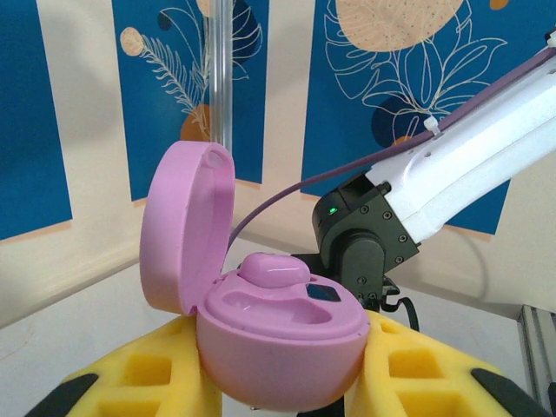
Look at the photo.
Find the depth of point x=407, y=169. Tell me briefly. Point x=407, y=169 sits 9.5 in from the camera.
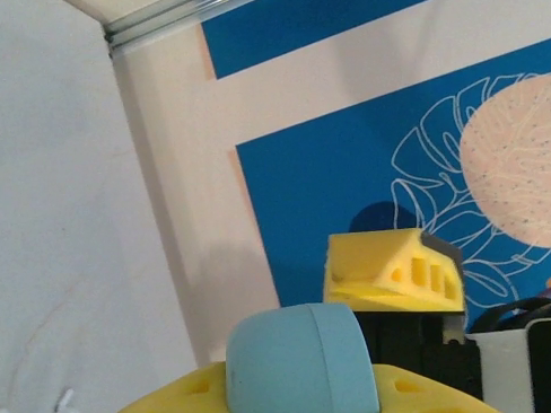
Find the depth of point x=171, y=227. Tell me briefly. Point x=171, y=227 sits 29.4 in from the camera.
